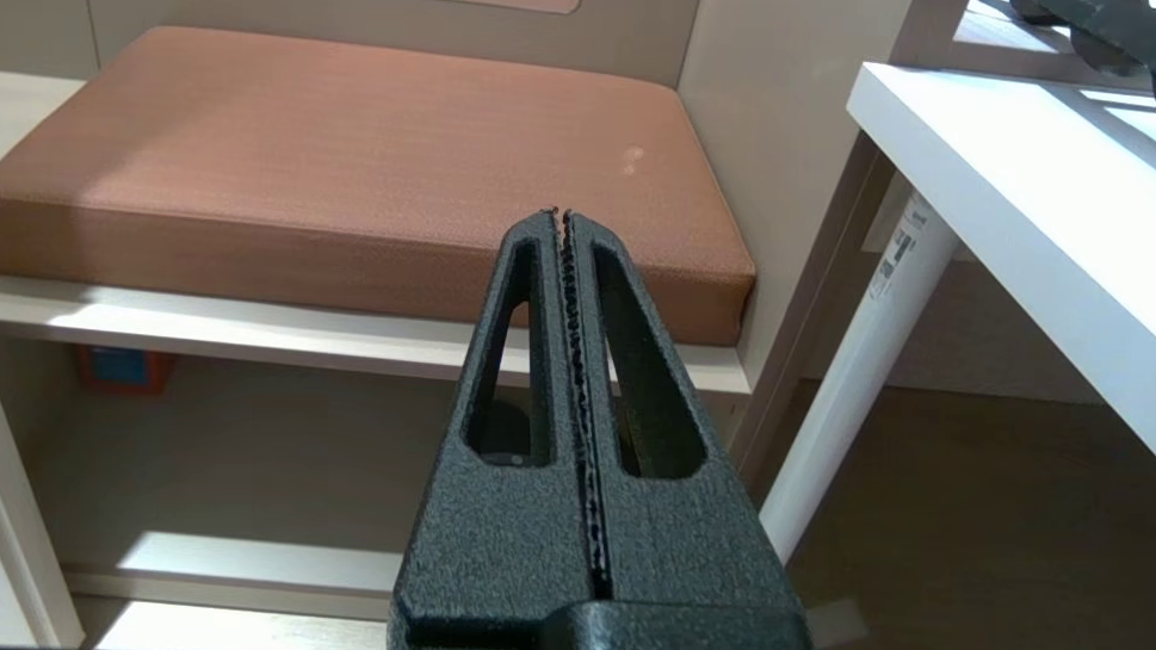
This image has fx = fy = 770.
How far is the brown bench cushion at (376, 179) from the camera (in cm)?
71.7
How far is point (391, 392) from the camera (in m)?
1.091
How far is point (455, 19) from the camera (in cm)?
98.1
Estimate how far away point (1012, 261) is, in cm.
34.7
